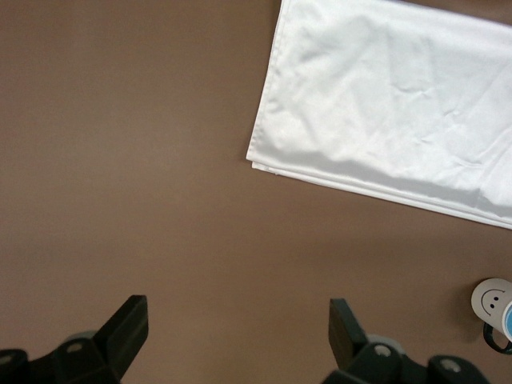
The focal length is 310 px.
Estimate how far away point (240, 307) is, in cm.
59.7
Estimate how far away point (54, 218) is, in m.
0.584
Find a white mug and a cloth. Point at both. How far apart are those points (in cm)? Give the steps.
White mug: pixel (491, 298), depth ≈ 54.8 cm
Cloth: pixel (386, 103), depth ≈ 56.6 cm
Offset across the image ≈ 39.5 cm
Depth offset = 56.6 - 54.8 = 1.8 cm
Straight-line distance = √(offset across the image² + depth offset²) = √(39.5² + 1.8²) = 39.5 cm
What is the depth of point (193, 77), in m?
0.564
